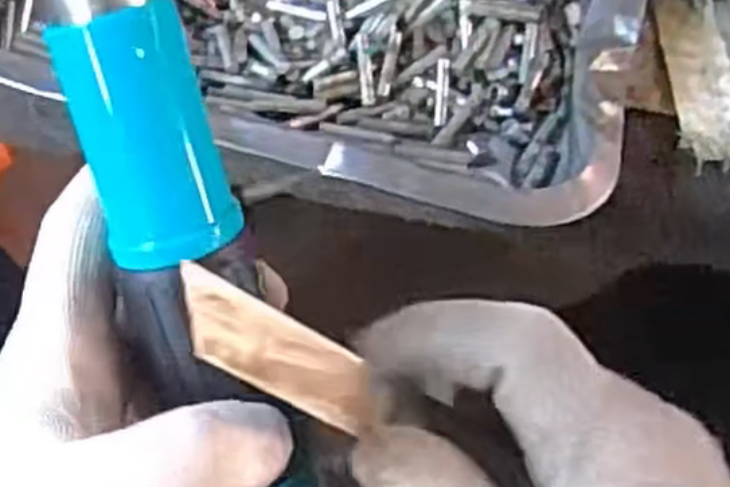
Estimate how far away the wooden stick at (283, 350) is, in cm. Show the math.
Endpoints: (186, 305), (383, 413)
Real size ≈ 4.9 cm
Size in pixels = √((383 - 186)² + (413 - 305)²) = 225 px
Focal length ≈ 990 px
Distance = focal length · real size / size in pixels = 990 · 4.9 / 225 = 21.6 cm
